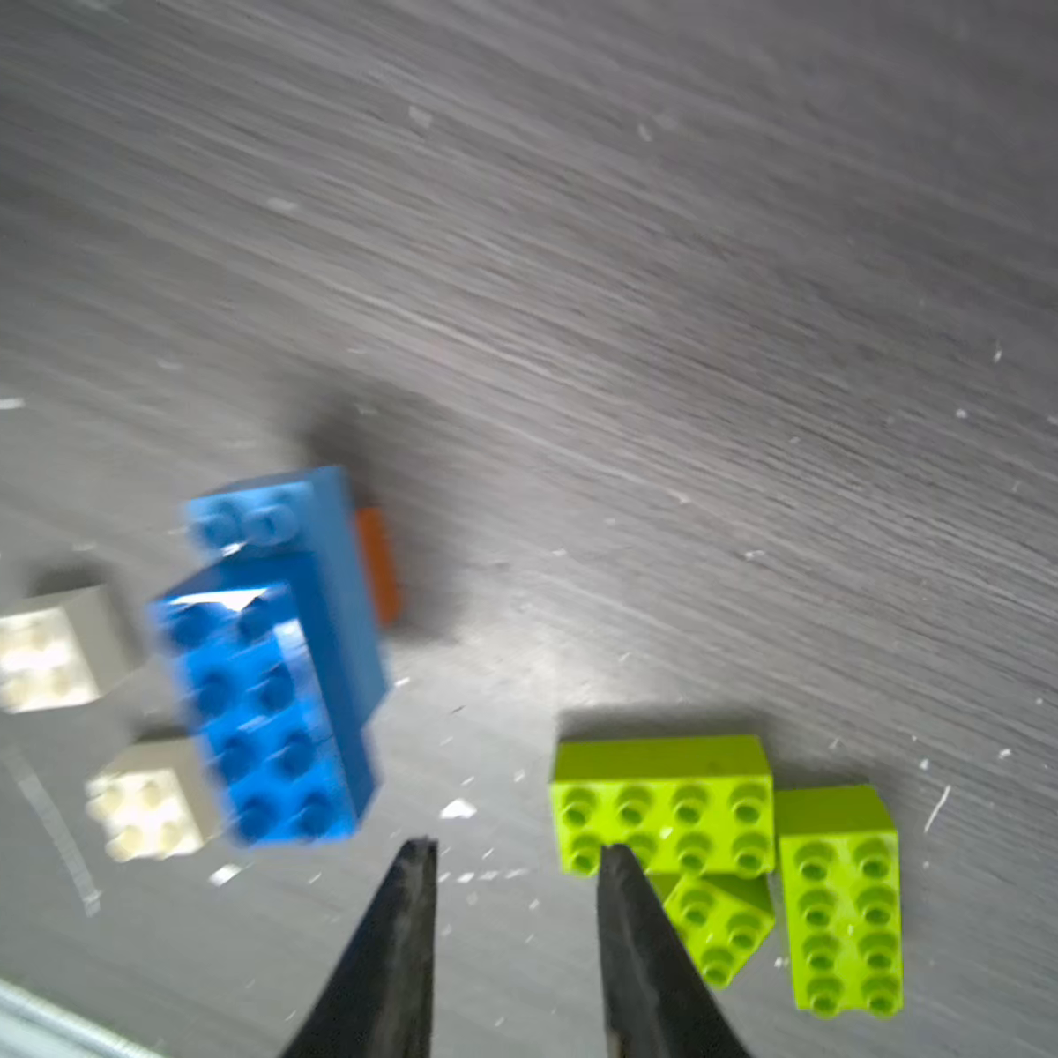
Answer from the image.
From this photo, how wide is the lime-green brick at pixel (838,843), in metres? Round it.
For the lime-green brick at pixel (838,843), the width is 0.03 m.
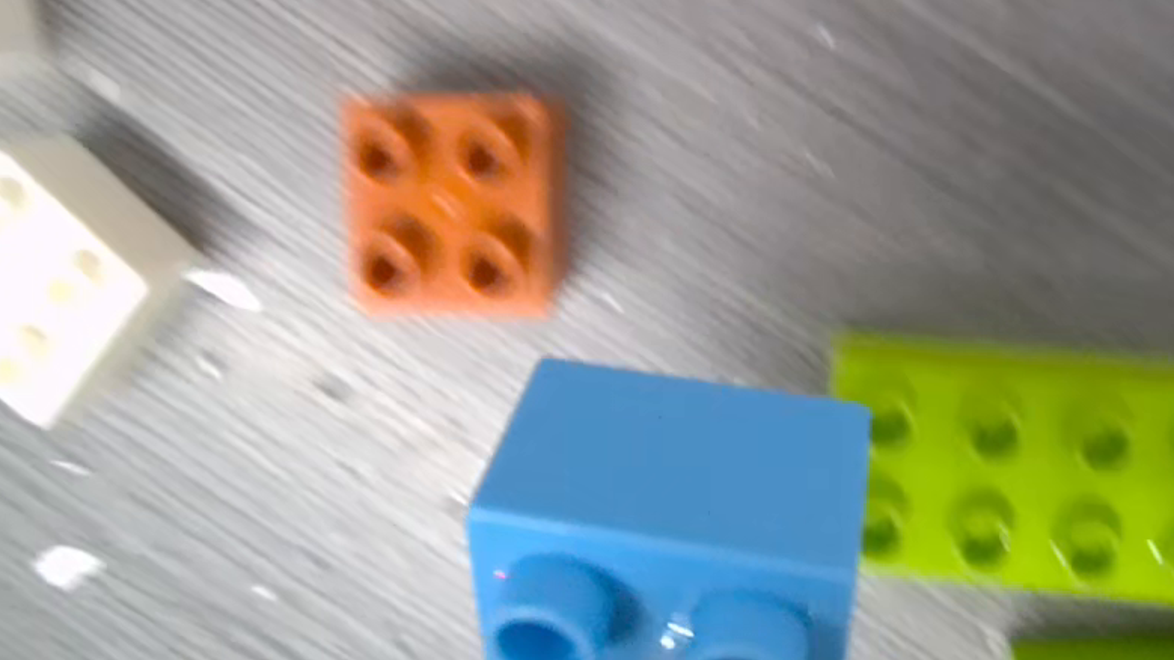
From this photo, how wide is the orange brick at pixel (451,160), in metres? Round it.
For the orange brick at pixel (451,160), the width is 0.03 m.
